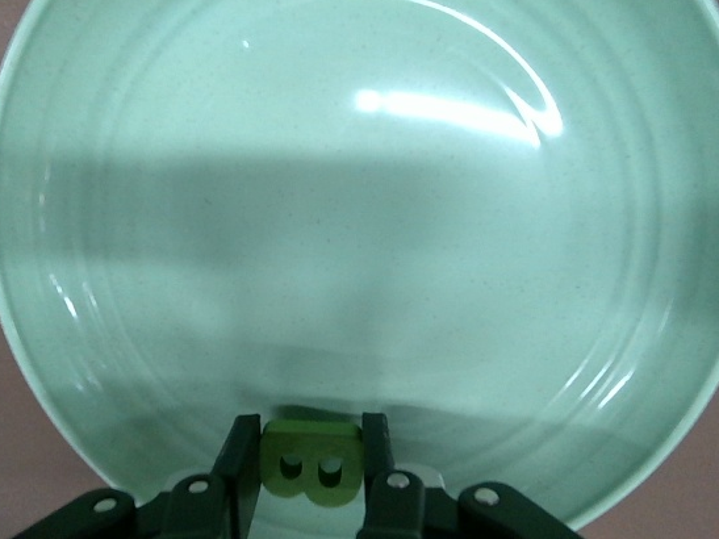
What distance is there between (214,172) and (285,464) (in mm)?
88

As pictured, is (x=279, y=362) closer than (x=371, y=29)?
No

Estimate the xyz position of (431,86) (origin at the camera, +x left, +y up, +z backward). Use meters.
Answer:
(-0.020, 0.050, -0.139)

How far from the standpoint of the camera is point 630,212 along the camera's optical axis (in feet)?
0.460

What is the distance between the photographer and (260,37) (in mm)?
137

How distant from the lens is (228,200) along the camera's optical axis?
0.148m

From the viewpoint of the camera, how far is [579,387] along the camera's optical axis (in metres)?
0.151

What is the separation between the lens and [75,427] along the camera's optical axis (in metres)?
0.148

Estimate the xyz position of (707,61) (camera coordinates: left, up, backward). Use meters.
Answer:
(-0.078, 0.047, -0.115)

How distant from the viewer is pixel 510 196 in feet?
0.474

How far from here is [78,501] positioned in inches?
4.27

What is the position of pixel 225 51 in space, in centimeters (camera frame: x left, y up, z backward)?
(3.7, 6.1, -13.8)

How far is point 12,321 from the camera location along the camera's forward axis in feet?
0.456

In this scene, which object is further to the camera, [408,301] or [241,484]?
[408,301]

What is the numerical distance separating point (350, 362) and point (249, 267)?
0.043 m

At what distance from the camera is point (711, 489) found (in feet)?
0.551

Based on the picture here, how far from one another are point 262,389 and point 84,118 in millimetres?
96

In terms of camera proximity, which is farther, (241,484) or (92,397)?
(92,397)

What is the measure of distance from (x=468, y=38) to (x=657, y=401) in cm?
11.0

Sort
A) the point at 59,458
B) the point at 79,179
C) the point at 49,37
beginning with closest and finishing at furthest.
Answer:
the point at 49,37
the point at 79,179
the point at 59,458

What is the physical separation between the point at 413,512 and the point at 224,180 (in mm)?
100

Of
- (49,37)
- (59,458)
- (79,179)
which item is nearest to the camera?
(49,37)
